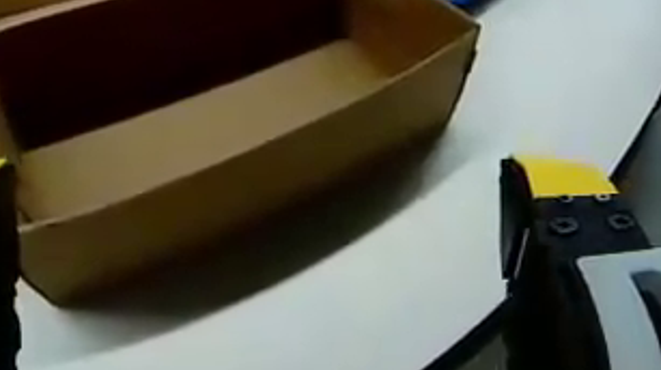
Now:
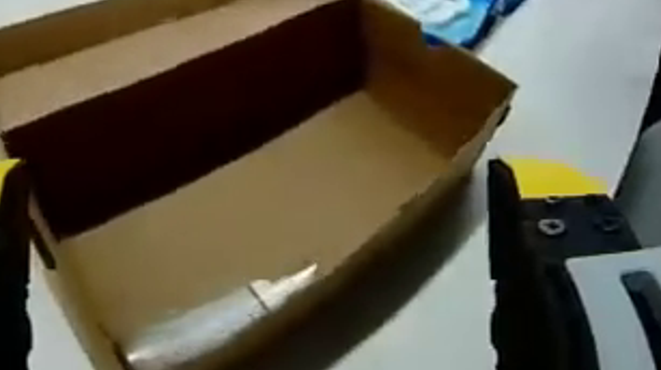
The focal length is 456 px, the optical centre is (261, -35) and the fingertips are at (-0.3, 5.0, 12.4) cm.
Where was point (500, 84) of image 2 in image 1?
[458, 23]
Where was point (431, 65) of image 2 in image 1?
[396, 7]
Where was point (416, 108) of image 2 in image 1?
[386, 51]
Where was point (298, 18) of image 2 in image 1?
out of view
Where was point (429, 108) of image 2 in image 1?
[396, 50]
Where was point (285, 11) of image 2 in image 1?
out of view
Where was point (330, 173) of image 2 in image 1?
[289, 94]
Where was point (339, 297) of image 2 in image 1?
[285, 212]
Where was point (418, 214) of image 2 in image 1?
[371, 140]
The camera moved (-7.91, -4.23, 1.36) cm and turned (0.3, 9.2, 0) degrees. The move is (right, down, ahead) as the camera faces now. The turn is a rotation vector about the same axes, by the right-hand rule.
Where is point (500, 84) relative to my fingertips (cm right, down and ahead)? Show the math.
Same point in image 1: (458, 23)
Lens distortion: too large to triangulate
Depth by eye ≈ 27.3 cm
Right of the camera ≈ 16.3 cm
Down from the camera ≈ 8.2 cm
Offset = (right, down, depth) − fingertips = (16.3, 8.2, 27.3) − (-0.3, 5.0, 12.4) = (16.6, 3.2, 14.9) cm
Between the fingers? no
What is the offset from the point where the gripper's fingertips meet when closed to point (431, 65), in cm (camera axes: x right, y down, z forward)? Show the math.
Same point in image 1: (396, 7)
Lens distortion: large, but it mostly cancels out here
Corrected for the turn = (396, 7) rotated by (-0.3, -9.2, 0) degrees = (319, 8)
Disparity in x = 319 − 431 = -112 px
Pixels from centre = 319 − 261 = 58 px
Depth = (focal length × move right − pixels from centre × move ahead) ÷ disparity = (456 × (-7.91) − 58 × 1.36) ÷ (-112) = (-3606.96 − 78.88) ÷ (-112) = -3685.84 ÷ (-112) = 32.9 cm
Right of the camera ≈ 13.1 cm
Down from the camera ≈ 7.8 cm
Offset = (right, down, depth) − fingertips = (13.1, 7.8, 32.9) − (-0.3, 5.0, 12.4) = (13.4, 2.8, 20.5) cm
Between the fingers? no
